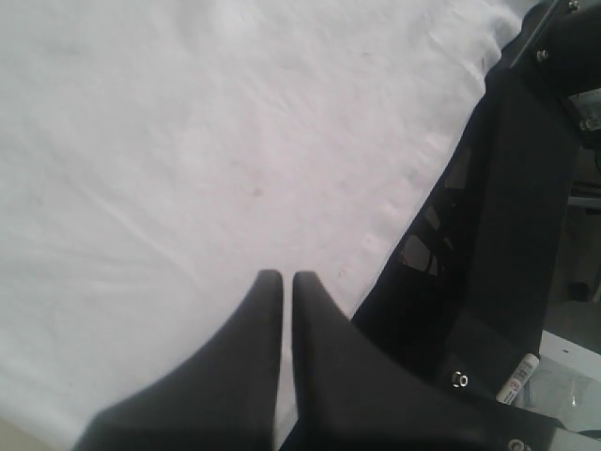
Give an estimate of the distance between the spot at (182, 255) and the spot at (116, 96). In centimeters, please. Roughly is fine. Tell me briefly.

Roughly 8cm in a straight line.

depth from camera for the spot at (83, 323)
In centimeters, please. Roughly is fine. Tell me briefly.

Close to 21cm.

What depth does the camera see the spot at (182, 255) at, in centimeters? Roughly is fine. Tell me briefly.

It's 24cm away.

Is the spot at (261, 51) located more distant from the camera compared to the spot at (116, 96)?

Yes

